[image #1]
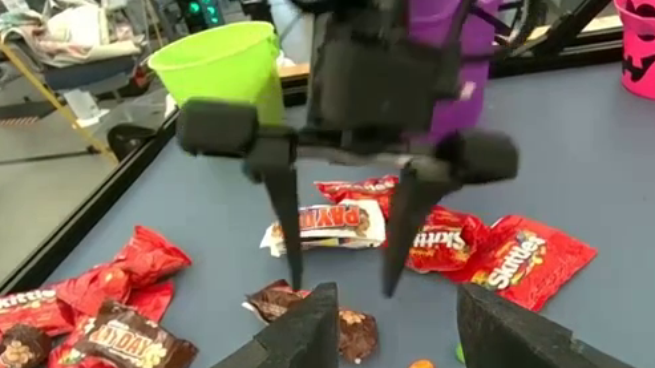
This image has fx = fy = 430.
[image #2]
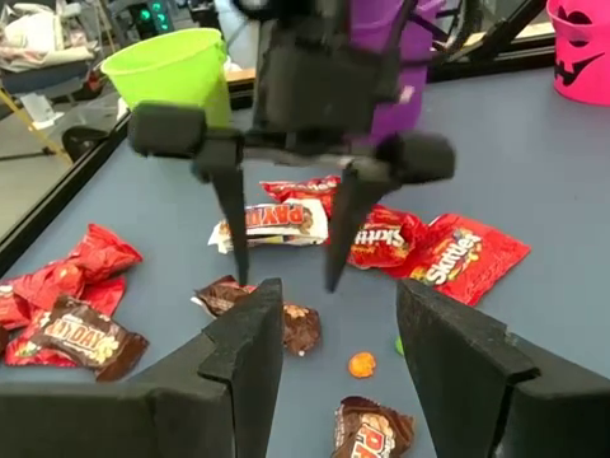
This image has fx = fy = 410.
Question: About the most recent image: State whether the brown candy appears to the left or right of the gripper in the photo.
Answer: left

